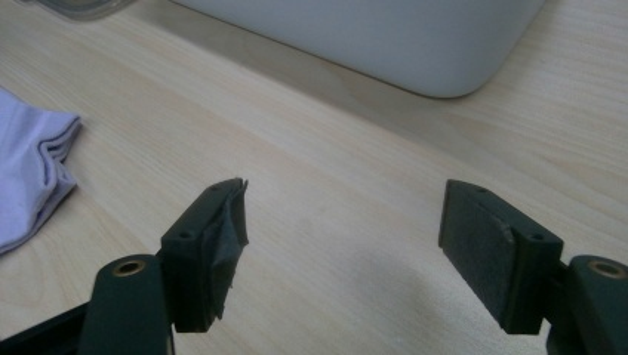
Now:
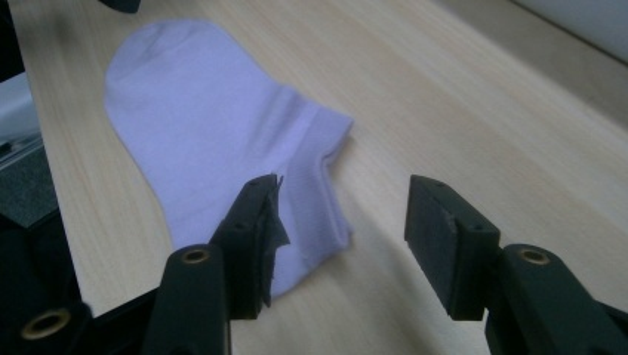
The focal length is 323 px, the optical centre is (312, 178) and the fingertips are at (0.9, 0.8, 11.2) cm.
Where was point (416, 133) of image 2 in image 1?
[133, 113]
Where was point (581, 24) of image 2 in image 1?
[233, 18]
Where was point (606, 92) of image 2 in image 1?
[254, 56]
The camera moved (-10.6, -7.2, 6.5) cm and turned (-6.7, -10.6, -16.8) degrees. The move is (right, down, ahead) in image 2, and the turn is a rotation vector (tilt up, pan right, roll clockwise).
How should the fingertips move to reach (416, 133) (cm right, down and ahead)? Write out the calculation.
Match in image 1: (133, 113)
Lens distortion: small
Corrected for the turn = (133, 113) rotated by (6.7, 10.6, 16.8) degrees = (229, 40)
Disparity in x = 229 - 416 = -187 px
Pixels from centre = 229 - 312 = -83 px
Depth = (focal length × move right - pixels from centre × move ahead) / disparity = (323 × (-10.6) - (-83) × 6.5) / (-187) = (-3423.8 - (-539.5)) / (-187) = -2884.3 / (-187) = 15.4 cm
Right of the camera = (x - centre x) × depth / focal length = (416 - 312) × 15.4 / 323 = 5.0 cm
Down from the camera = (y - centre y) × depth / focal length = (133 - 178) × 15.4 / 323 = -2.1 cm
Offset = (right, down, depth) - fingertips = (5.0, -2.1, 15.4) - (0.9, 0.8, 11.2) = (4.1, -2.9, 4.2) cm
Would closing now pinch that exact spot? no
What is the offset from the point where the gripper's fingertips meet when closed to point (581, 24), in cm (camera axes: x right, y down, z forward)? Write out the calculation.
Match in image 1: (233, 18)
Lens distortion: small
Corrected for the turn = (233, 18) rotated by (6.7, 10.6, 16.8) degrees = (348, -37)
Disparity in x = 348 - 581 = -233 px
Pixels from centre = 348 - 312 = 36 px
Depth = (focal length × move right - pixels from centre × move ahead) / disparity = (323 × (-10.6) - 36 × 6.5) / (-233) = (-3423.8 - 234) / (-233) = -3657.8 / (-233) = 15.7 cm
Right of the camera ≈ 13.2 cm
Down from the camera ≈ -7.6 cm
Offset = (right, down, depth) - fingertips = (13.2, -7.6, 15.7) - (0.9, 0.8, 11.2) = (12.3, -8.4, 4.5) cm
Would closing now pinch that exact spot? no
